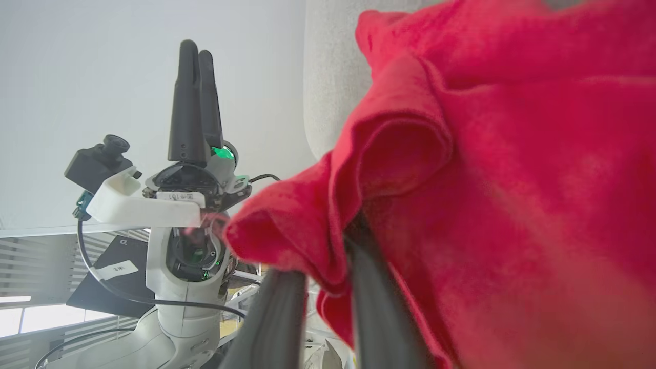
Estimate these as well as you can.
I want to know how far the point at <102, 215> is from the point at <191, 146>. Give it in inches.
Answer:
~3.1 in
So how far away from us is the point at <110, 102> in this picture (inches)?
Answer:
~21.9 in
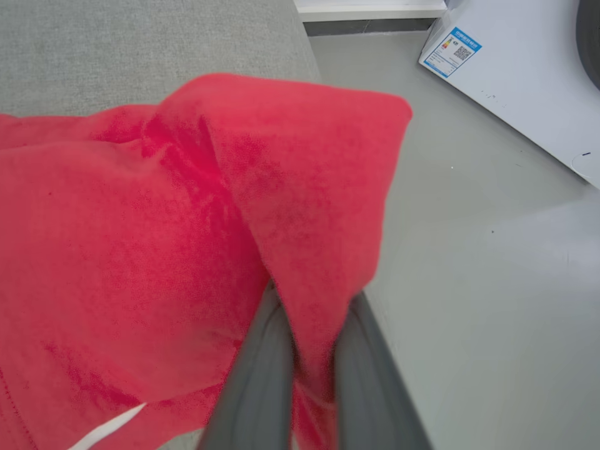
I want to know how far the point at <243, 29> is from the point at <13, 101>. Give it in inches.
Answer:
~6.1 in
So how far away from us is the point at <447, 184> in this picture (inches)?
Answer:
~23.6 in
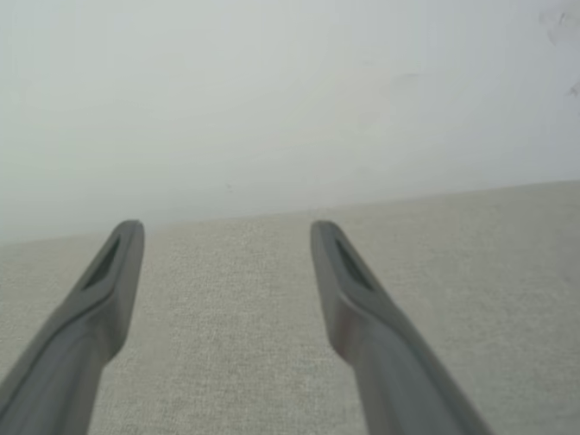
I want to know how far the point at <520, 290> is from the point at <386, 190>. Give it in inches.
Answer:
~13.8 in
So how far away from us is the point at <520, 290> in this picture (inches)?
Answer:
~12.7 in
